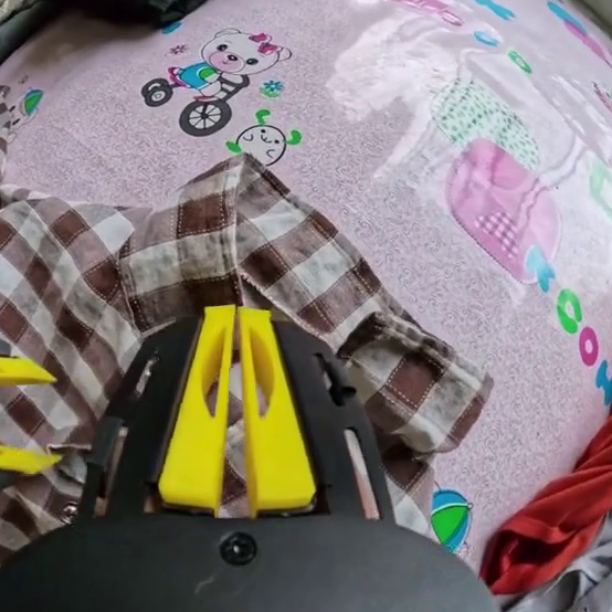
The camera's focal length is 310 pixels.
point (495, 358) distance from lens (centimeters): 22.2
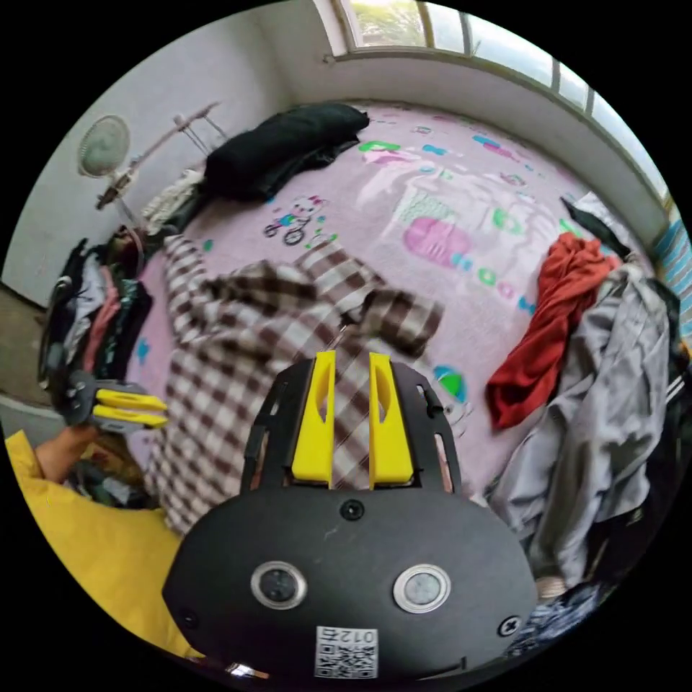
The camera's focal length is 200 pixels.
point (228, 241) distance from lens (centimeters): 41.1
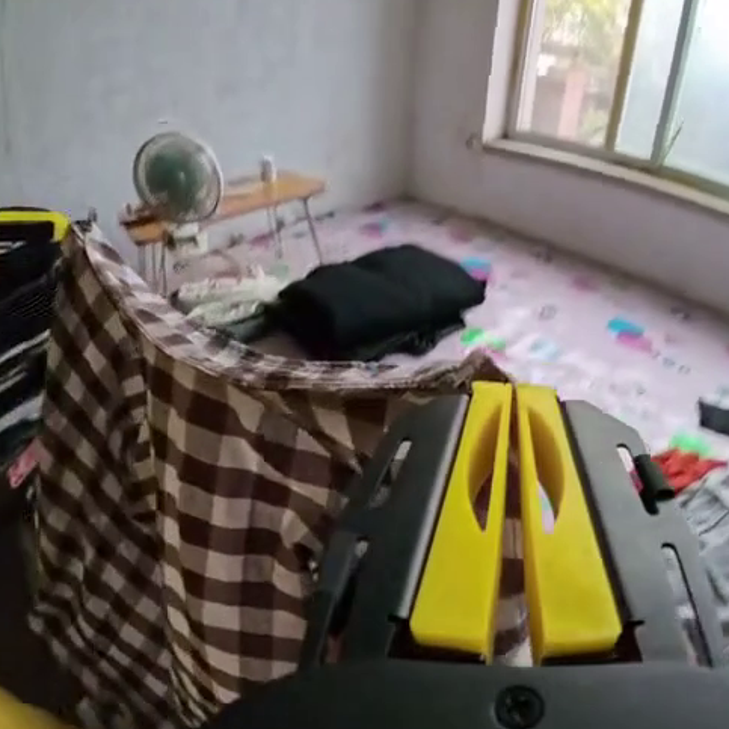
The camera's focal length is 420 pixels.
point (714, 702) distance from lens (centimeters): 2.9
